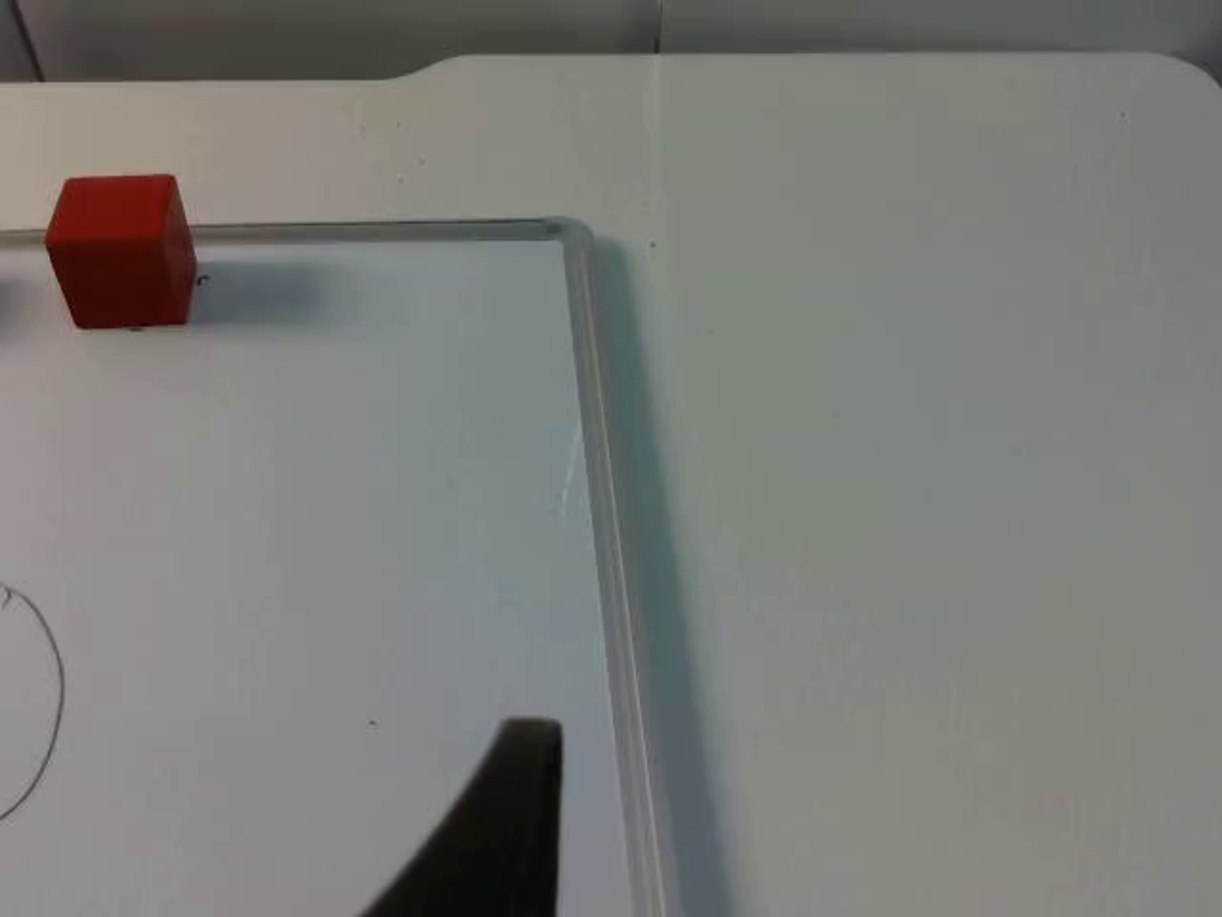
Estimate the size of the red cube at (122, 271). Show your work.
Actual span ~ 6.6 cm
Endpoints: (117, 175), (125, 326)
Span in pixels = sqrt((125 - 117)**2 + (326 - 175)**2) = 151 px
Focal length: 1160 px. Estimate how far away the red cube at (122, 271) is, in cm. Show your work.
Distance from the camera = focal length * actual span / span in pixels = 1160 * 6.6 / 151 = 50.7 cm
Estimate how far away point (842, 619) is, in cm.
45.1
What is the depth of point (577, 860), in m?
0.38
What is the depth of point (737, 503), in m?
0.49
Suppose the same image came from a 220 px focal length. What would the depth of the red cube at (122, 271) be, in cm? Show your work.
Distance from the camera = focal length * actual span / span in pixels = 220 * 6.6 / 151 = 9.6 cm
